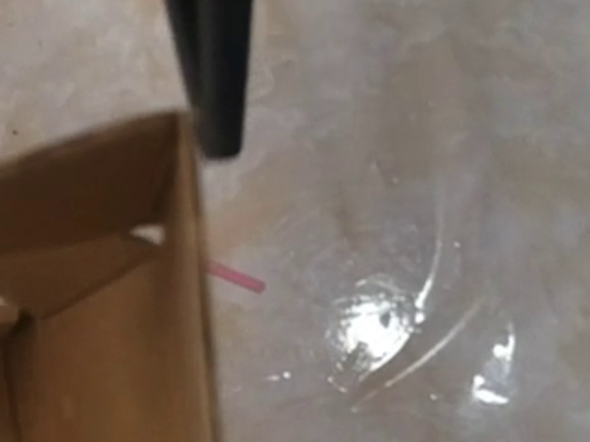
**Question:** Please report the distance between the lens and point (233, 256). Give it in millimeters. Digits only.
**Answer:** 348

**Question:** What's the straight distance from point (89, 8) over to point (398, 121), in millimeters? Digits only.
**Answer:** 133

**Question:** Estimate how far from the lens point (274, 185) is. Give it in millimeters. Digits only.
**Answer:** 357

**Question:** how far is it point (150, 15) to point (233, 256)
Give it in millimeters. Digits only.
**Answer:** 106

**Question:** From this vantage point, how far off is point (513, 239), in millimeters? Digits only.
**Answer:** 355

**Question:** What's the depth of point (89, 8) in this frame, in millimeters? Digits only.
**Answer:** 376

**Question:** Range to point (150, 15), in millimeters? Digits only.
**Answer:** 376

